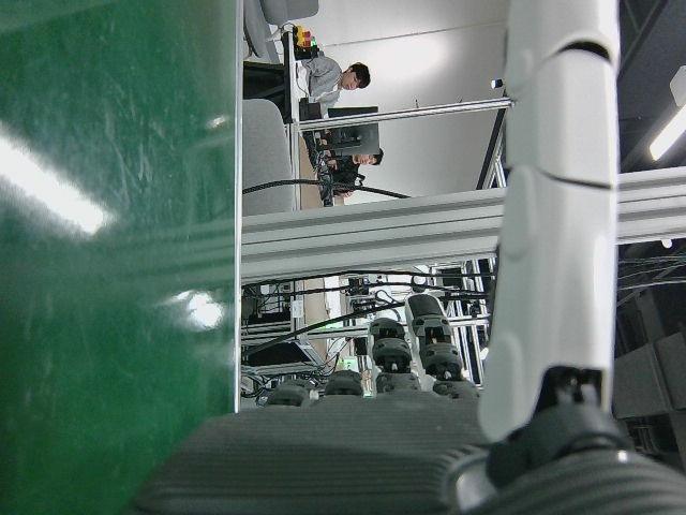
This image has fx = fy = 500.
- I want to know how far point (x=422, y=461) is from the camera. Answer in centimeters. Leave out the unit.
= 8.0
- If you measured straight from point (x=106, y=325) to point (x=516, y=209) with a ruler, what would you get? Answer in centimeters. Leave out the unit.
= 14.1
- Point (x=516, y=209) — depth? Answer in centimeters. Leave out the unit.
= 7.5
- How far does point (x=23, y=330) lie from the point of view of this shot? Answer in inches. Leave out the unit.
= 4.9
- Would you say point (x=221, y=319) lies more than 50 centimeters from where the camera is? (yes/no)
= no
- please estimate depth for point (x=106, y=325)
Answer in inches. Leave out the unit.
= 6.5
